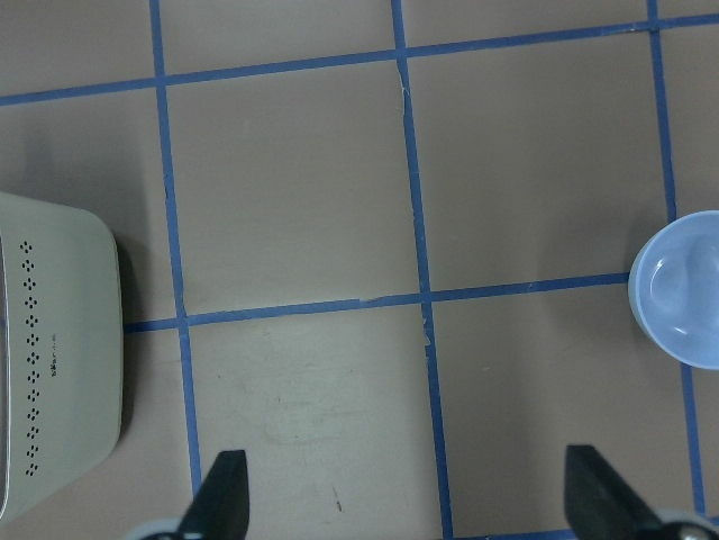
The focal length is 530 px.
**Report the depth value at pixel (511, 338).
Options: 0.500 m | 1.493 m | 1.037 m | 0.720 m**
0.500 m

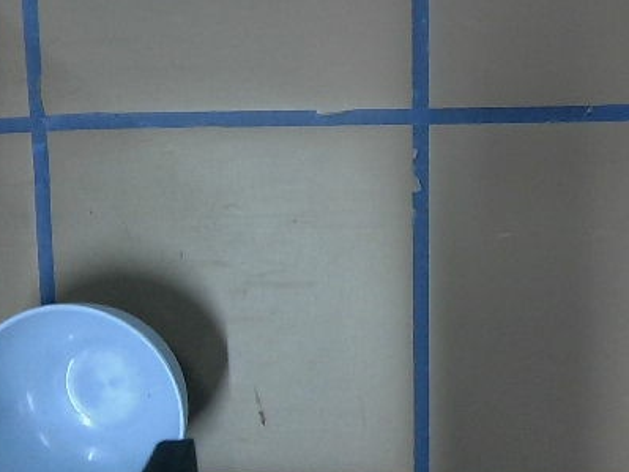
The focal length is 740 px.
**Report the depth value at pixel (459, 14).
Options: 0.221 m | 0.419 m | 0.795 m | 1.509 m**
0.419 m

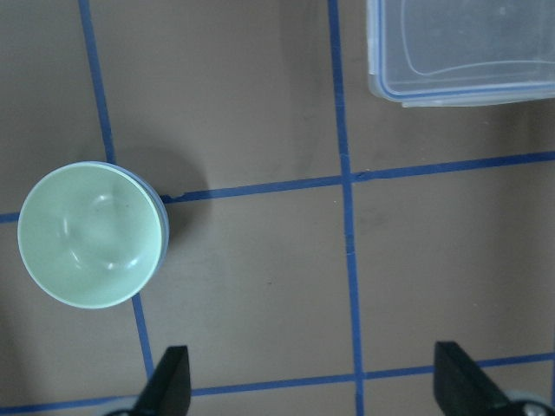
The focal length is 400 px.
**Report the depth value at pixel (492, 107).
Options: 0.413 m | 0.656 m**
0.413 m

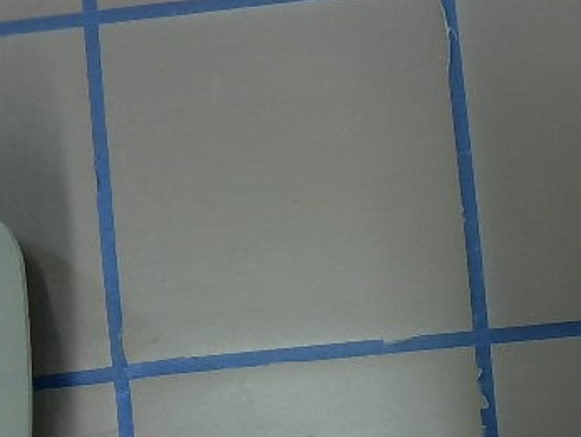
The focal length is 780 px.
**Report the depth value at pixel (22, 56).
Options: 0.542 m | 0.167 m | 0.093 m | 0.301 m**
0.542 m

